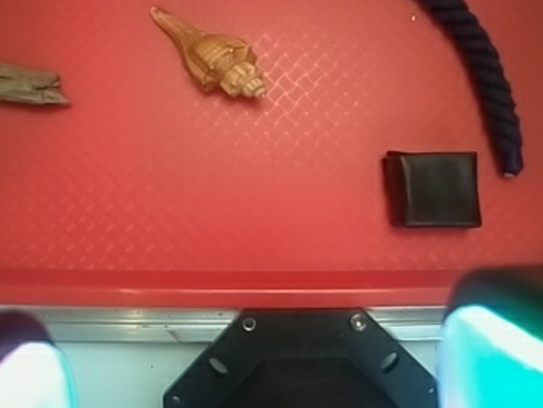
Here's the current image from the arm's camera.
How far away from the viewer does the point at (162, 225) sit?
0.290 m
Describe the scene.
A red textured surface holds a tan spiral seashell, a small black box-like object, a piece of weathered wood and a dark twisted rope. Along the bottom is a metal strip, with dark gripper parts in front of it. The gripper's tips at the lower left and right look bright and washed out.
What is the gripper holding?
The gripper isn't holding anything.
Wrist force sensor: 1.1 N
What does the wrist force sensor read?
1.1 N
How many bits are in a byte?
Eight bits
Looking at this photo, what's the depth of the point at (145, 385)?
0.291 m
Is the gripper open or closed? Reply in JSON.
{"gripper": "open"}
